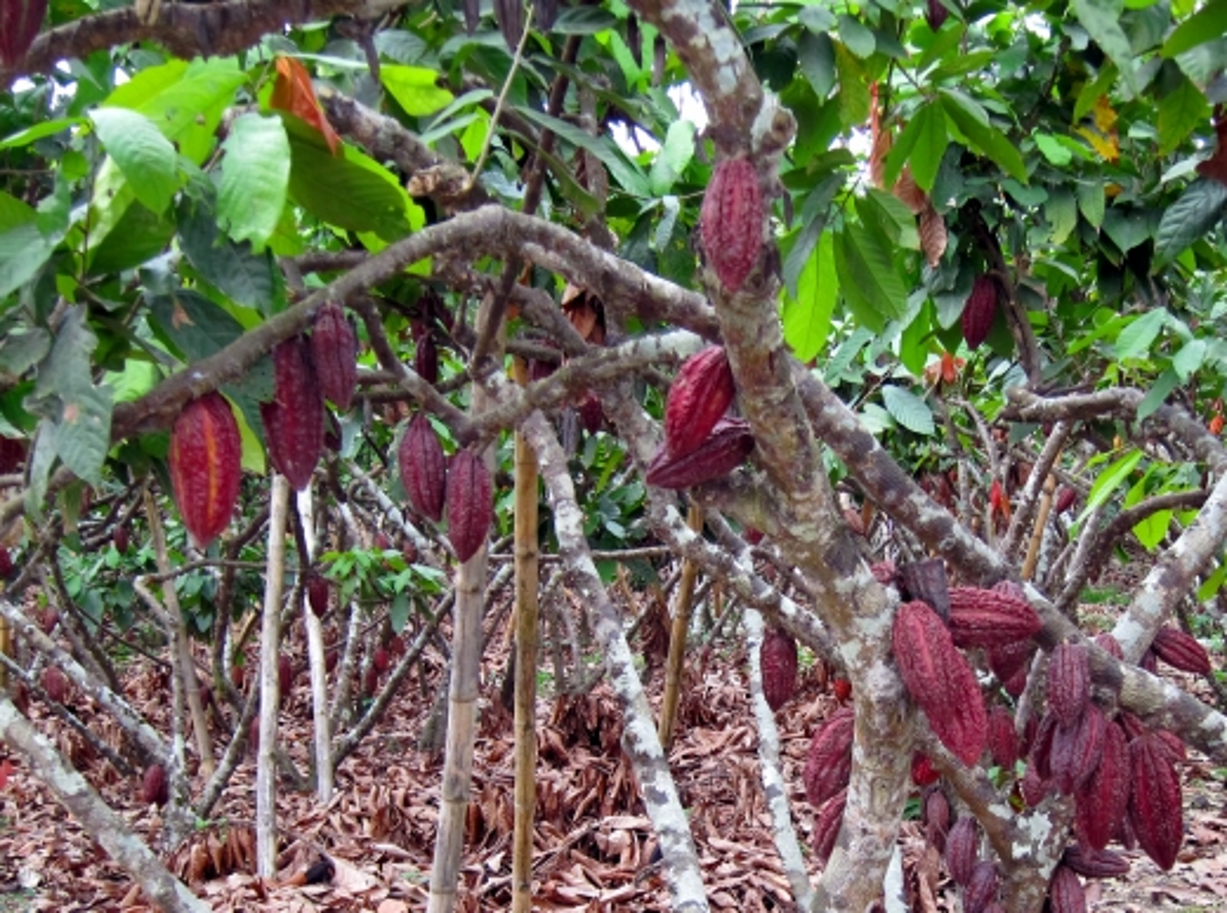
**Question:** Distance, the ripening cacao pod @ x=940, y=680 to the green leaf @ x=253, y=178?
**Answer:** 1.08 m

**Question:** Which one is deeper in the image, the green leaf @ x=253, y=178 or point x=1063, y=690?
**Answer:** point x=1063, y=690

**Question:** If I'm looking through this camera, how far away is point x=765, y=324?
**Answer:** 2.03 m

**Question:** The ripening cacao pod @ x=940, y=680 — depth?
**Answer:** 2.17 m

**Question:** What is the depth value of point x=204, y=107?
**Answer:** 2.08 m

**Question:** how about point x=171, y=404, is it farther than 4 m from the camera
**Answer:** no

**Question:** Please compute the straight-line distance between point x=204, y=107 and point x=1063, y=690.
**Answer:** 1.43 m

